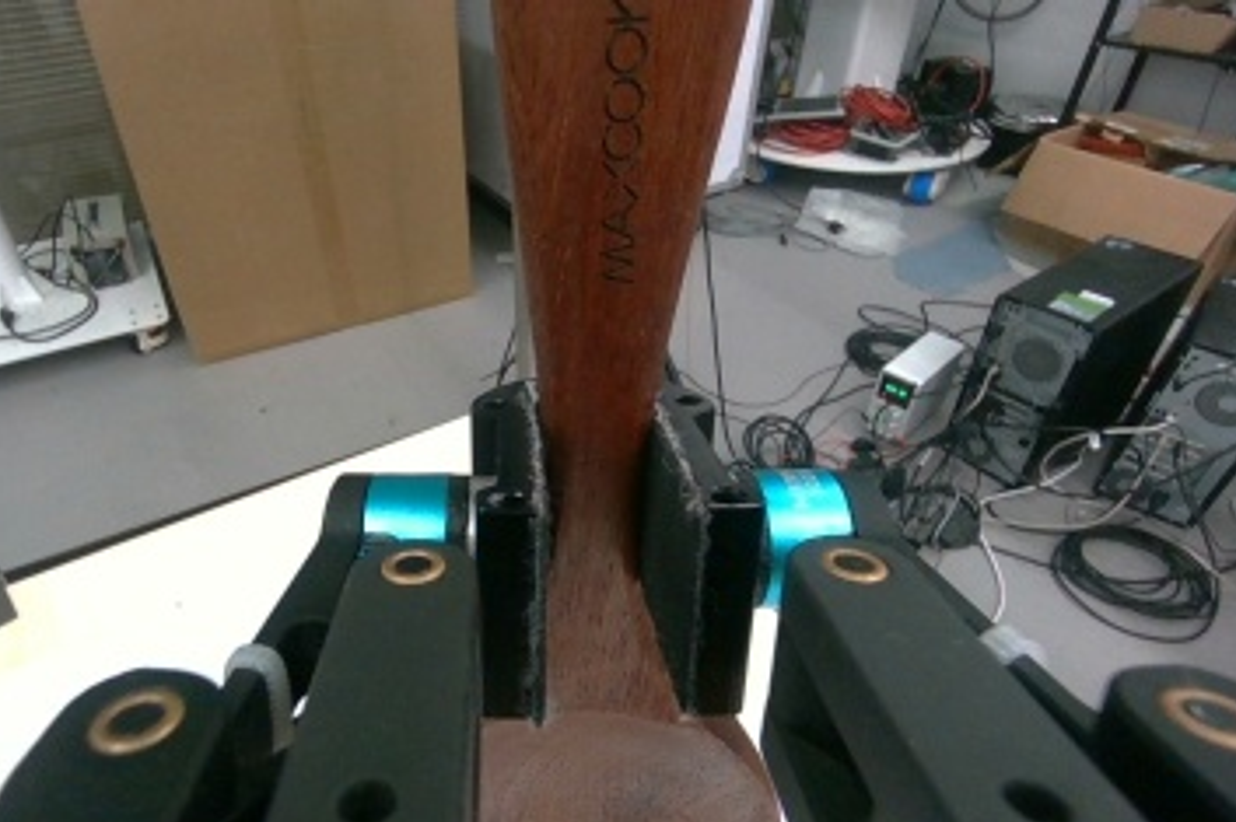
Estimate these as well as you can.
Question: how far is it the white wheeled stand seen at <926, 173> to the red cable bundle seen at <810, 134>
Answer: approx. 38.8cm

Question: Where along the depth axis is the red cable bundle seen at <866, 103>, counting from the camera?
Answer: approx. 246.8cm

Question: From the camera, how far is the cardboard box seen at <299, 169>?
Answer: approx. 166.9cm

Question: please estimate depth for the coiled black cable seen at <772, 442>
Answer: approx. 154.3cm

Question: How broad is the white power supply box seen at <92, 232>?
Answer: approx. 13.6cm

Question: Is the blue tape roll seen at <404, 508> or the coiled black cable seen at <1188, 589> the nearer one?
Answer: the blue tape roll

